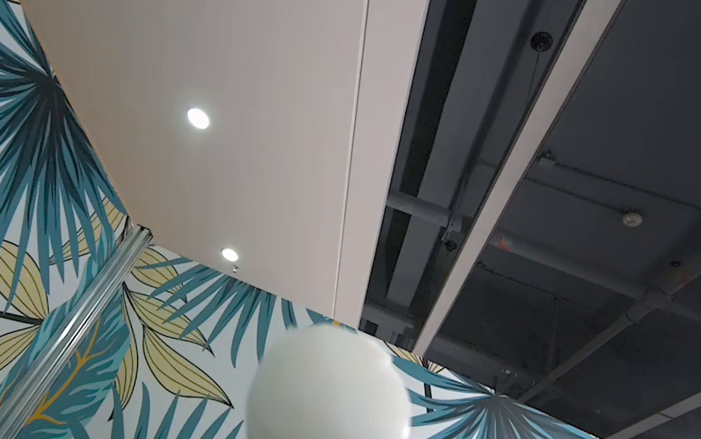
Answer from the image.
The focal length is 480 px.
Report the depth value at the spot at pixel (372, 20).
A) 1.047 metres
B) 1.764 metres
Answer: B
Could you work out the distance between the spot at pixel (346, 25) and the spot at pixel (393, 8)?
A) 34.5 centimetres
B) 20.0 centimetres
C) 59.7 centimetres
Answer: B
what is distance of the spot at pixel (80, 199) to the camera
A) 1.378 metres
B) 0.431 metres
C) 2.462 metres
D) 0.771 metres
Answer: D
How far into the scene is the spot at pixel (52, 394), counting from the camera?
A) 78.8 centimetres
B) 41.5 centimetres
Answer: A
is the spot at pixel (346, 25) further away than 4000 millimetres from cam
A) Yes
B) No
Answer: B
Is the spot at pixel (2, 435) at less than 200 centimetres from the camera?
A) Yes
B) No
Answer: A
